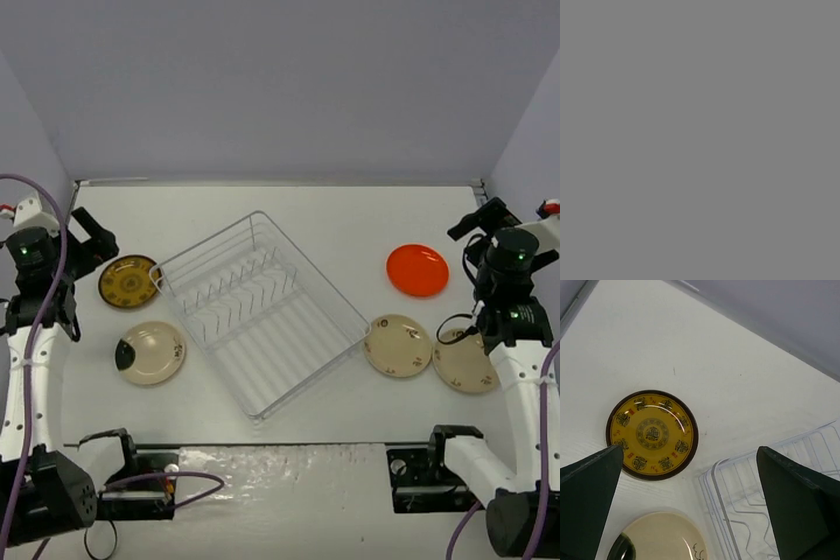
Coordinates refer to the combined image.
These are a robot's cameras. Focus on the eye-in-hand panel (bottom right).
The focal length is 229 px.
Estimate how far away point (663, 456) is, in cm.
37.8
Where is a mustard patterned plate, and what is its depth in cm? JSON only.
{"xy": [652, 434], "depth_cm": 38.2}
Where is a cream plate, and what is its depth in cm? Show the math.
Position in the image: (660, 536)
Opposite edges: (619, 535), (701, 535)
Span in the image = 701 - 619 = 82 px
Actual span ≈ 12.5 cm
Depth = focal length · actual span / span in the image = 229 · 12.5 / 82 = 34.9 cm
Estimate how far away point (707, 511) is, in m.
0.38
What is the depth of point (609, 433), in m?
0.35
